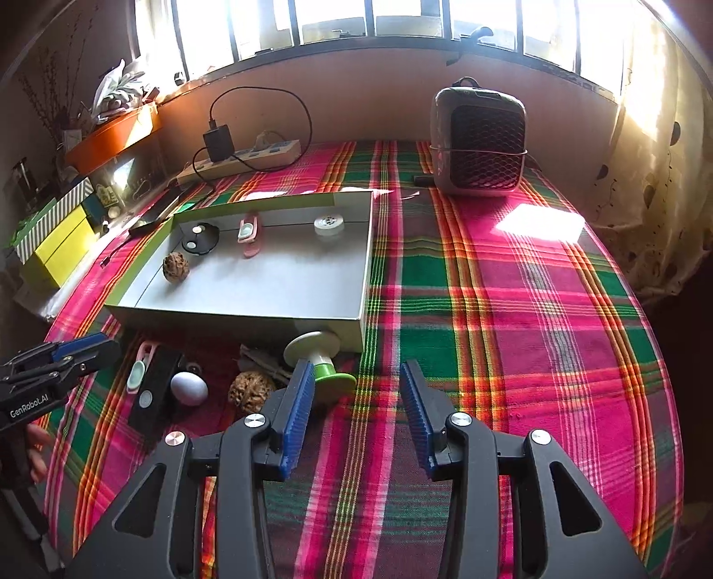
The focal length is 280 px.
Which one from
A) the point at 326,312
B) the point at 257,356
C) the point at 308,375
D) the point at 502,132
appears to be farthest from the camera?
the point at 502,132

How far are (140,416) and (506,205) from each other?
0.408 m

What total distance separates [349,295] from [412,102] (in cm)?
43.0

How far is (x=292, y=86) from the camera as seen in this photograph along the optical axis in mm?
407

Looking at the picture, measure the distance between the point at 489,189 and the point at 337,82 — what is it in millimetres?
356

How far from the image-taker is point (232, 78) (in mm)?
390

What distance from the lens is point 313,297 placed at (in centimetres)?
20.7

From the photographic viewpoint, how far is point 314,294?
20.9 centimetres

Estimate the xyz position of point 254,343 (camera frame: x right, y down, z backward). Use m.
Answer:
(-0.068, 0.031, -0.177)

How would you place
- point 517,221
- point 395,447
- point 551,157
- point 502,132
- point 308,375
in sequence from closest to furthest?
point 308,375 → point 395,447 → point 502,132 → point 517,221 → point 551,157

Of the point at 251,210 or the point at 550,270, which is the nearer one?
the point at 550,270

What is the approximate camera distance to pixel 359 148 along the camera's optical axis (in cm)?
44.4

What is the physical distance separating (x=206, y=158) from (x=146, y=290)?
46.5cm

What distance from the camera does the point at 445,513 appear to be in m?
0.103

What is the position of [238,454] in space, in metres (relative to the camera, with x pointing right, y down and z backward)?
(-0.032, 0.042, -0.061)

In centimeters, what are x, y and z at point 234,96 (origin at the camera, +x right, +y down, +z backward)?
(-25.4, -42.8, -42.2)

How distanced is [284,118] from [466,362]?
55.0cm

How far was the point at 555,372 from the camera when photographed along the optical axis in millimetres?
145

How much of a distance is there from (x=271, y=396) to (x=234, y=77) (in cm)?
61.6

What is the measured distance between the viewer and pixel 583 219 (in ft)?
0.864

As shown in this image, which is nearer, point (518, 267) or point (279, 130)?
point (518, 267)

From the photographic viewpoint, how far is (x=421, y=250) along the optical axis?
9.17 inches

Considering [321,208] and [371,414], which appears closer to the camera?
[371,414]
